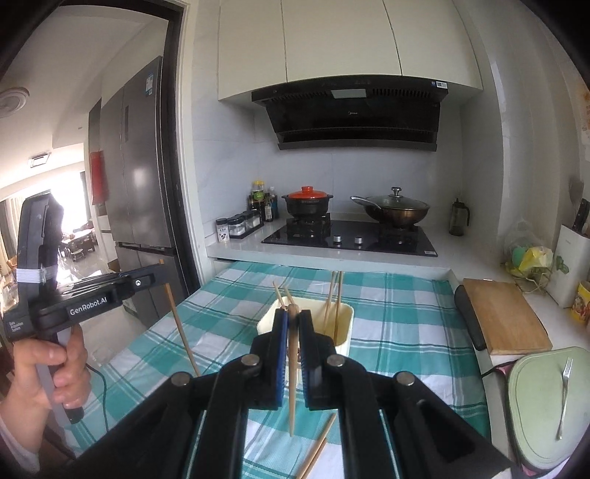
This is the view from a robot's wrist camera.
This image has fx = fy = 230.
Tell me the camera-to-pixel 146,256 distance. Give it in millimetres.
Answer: approximately 1186 millimetres
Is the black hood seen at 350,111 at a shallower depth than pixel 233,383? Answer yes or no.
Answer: no
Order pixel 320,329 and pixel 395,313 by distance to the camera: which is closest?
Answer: pixel 320,329
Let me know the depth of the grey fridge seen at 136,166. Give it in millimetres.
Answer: approximately 953 millimetres
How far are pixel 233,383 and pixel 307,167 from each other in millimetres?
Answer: approximately 1361 millimetres
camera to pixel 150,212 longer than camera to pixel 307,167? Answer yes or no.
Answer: no
